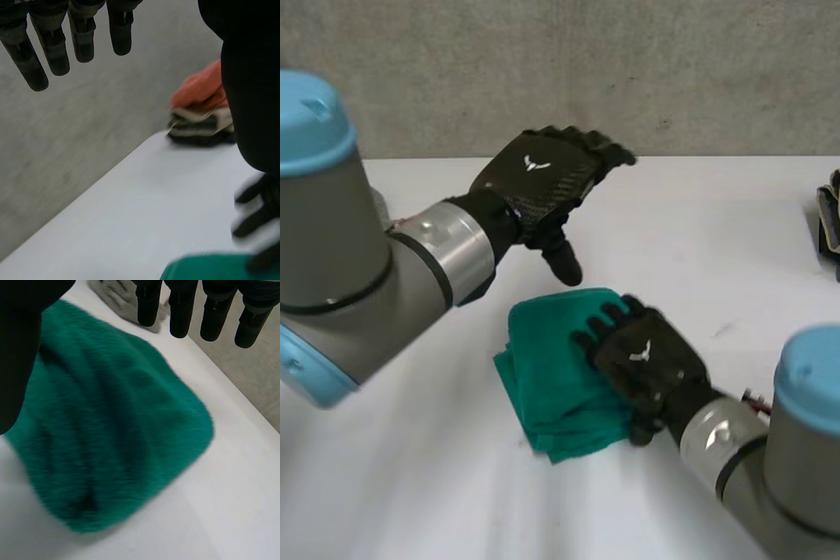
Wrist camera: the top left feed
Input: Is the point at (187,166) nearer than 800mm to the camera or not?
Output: yes
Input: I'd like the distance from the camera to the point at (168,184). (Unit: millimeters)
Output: 523mm
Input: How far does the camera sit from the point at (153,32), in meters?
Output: 1.079m
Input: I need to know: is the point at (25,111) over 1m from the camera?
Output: no
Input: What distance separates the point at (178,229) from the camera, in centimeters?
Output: 37.3cm
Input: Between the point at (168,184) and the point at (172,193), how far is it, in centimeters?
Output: 4.3cm
